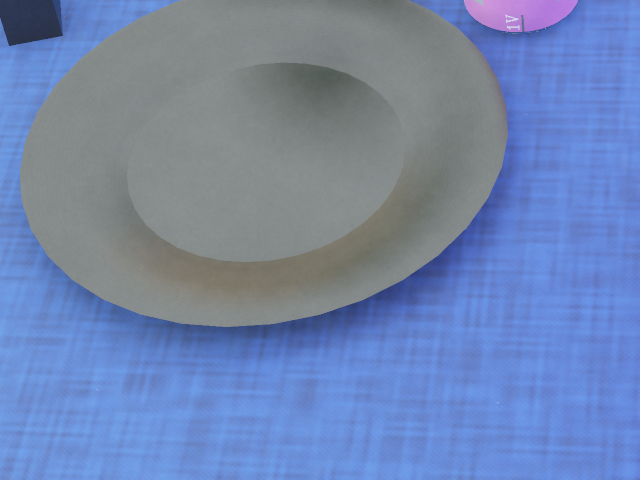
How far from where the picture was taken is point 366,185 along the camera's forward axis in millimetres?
1046

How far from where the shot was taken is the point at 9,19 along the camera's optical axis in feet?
3.783

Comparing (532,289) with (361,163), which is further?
(361,163)

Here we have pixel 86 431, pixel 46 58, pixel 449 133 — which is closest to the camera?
pixel 86 431

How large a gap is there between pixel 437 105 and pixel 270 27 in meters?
0.120

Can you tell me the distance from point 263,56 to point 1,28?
16.8 cm

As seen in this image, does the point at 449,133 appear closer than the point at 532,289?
No

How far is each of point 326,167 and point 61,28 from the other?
20.8 centimetres

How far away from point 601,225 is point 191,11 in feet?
0.926

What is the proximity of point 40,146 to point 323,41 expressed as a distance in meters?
0.171

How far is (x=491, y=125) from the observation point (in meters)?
1.047

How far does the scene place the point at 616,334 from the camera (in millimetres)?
962

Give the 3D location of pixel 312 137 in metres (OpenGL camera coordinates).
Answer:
(-0.004, 0.056, -1.076)

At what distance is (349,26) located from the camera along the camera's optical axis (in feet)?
3.683

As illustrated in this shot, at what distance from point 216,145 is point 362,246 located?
119mm

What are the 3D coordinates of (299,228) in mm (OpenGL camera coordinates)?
(-11, 6, -1031)

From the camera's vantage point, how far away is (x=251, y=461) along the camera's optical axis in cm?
93.7

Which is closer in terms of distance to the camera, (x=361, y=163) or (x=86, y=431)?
(x=86, y=431)

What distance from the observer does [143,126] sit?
1.099 meters

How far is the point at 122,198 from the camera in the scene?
3.481ft

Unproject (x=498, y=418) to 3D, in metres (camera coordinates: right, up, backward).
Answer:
(0.084, -0.084, -0.936)

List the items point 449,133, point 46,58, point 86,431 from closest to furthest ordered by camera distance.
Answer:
1. point 86,431
2. point 449,133
3. point 46,58

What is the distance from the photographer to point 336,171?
1056 mm
